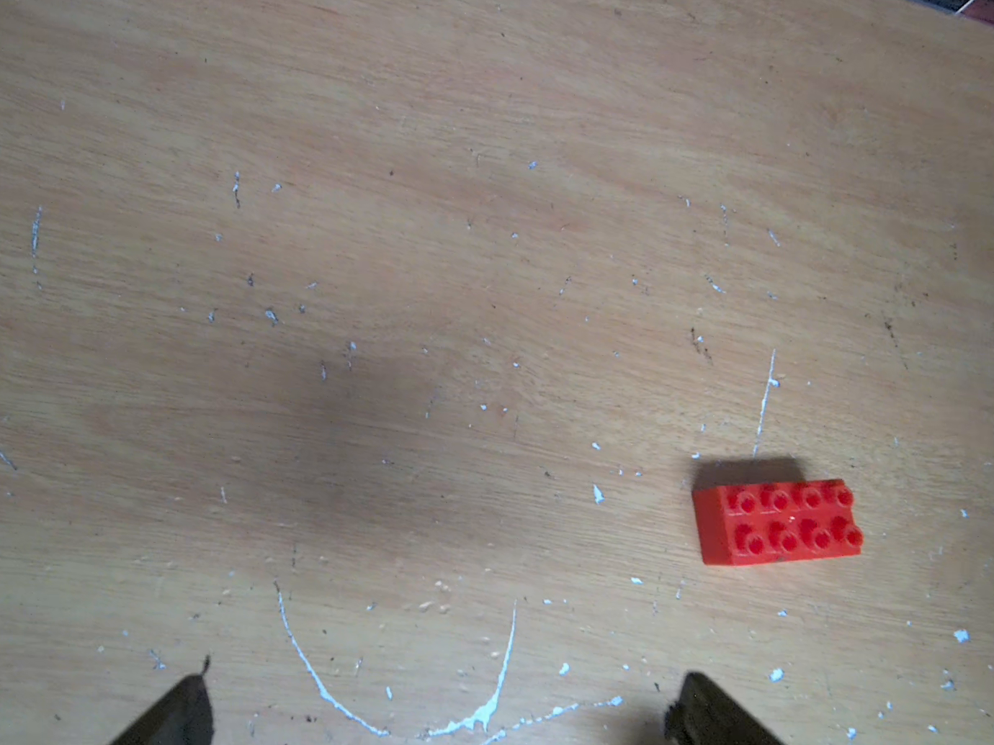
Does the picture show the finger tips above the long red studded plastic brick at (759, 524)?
no
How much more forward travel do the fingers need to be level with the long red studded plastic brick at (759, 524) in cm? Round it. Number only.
11
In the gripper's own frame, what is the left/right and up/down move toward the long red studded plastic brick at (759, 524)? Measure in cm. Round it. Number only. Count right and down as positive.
[14, 4]
